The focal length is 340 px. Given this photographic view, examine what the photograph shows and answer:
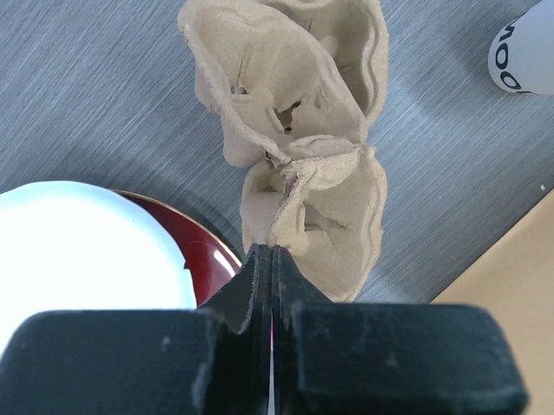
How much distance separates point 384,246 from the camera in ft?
1.07

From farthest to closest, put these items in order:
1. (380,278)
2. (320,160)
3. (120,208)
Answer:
(380,278) → (120,208) → (320,160)

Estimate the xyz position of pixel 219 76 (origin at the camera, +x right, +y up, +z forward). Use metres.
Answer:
(-0.027, 0.061, 0.159)

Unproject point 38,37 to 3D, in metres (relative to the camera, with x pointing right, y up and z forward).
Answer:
(-0.199, 0.142, 0.284)

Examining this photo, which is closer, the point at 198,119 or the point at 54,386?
the point at 54,386

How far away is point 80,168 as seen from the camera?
1.008ft

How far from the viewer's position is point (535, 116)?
0.989ft

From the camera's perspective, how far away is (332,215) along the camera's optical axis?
8.41 inches

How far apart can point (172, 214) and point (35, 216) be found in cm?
11.0

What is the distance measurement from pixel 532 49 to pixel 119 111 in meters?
0.32

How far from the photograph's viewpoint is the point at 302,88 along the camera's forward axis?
8.47 inches

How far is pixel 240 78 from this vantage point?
21.2cm

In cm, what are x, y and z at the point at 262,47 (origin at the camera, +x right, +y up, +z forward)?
(-0.9, 9.6, 20.5)

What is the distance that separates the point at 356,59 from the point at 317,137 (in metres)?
0.10

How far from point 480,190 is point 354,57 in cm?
18.0

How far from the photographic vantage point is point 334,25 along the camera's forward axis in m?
0.24

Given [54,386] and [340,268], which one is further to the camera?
[340,268]

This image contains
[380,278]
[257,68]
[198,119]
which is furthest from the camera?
[380,278]

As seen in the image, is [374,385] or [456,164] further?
[456,164]

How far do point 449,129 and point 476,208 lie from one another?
8.0 centimetres

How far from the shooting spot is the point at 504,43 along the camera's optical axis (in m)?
0.27

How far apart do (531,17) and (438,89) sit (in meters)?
0.07

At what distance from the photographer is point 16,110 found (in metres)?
0.30
